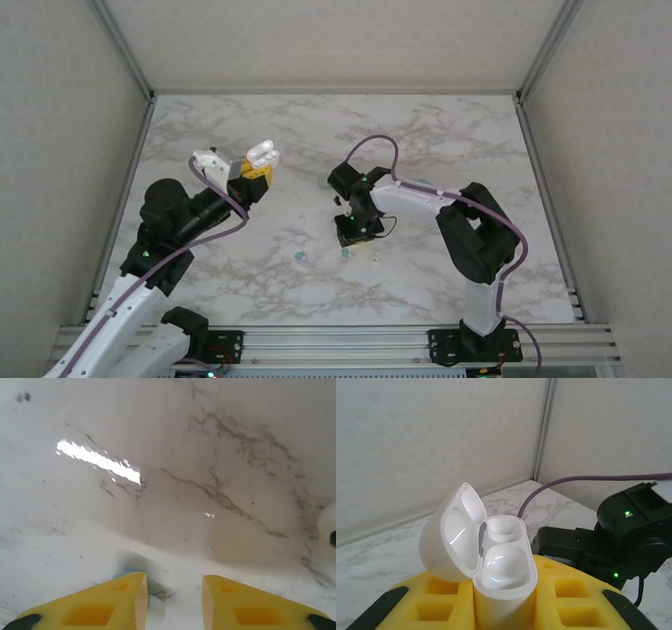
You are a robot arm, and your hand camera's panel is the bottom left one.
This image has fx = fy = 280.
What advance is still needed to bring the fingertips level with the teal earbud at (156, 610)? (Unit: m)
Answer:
0.01 metres
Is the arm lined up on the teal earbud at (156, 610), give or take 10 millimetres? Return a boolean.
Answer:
false
